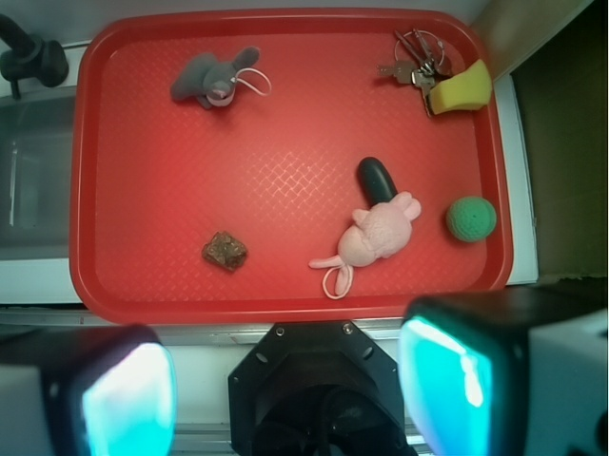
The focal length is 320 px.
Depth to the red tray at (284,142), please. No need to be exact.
Close to 0.30 m.

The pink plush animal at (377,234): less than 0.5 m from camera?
Yes.

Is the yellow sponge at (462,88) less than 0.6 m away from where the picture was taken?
Yes.

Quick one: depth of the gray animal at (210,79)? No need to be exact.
Roughly 0.29 m.

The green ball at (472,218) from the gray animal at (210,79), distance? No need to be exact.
I'd say 0.27 m.

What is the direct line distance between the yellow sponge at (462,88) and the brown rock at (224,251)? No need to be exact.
They're about 0.26 m apart.

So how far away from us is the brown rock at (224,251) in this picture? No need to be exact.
0.28 m, roughly.

